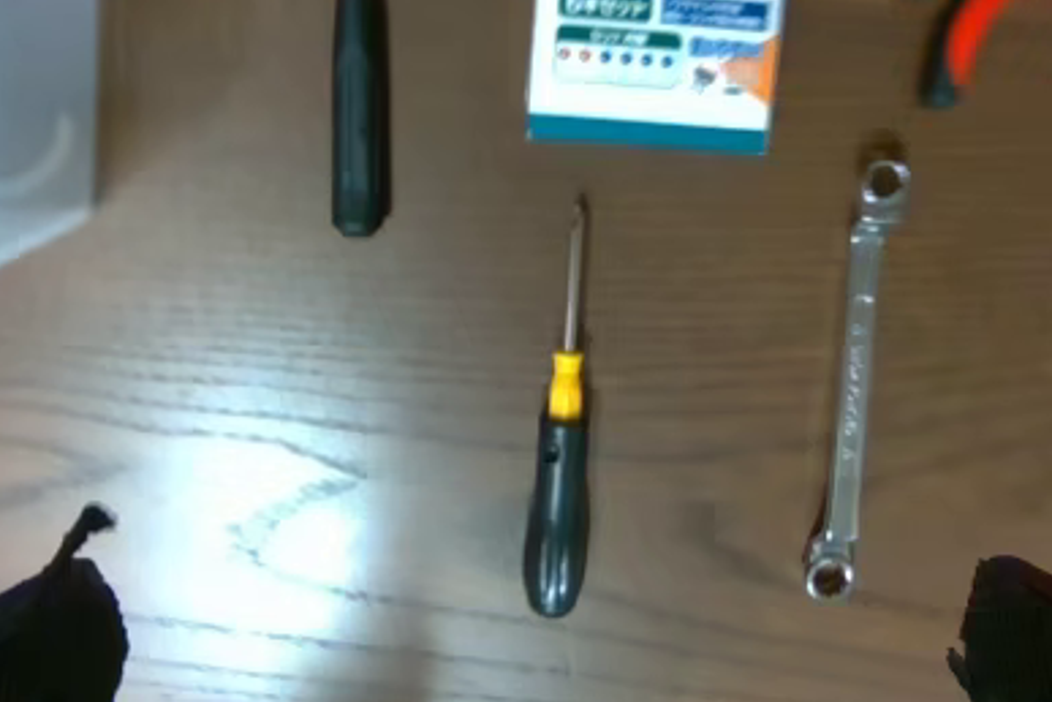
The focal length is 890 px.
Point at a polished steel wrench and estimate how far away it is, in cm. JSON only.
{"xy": [887, 175], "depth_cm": 29.8}
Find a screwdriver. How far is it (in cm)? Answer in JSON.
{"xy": [555, 545], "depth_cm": 31.1}
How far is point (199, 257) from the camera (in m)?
0.303
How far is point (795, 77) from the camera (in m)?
0.294
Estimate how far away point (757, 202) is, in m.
0.303
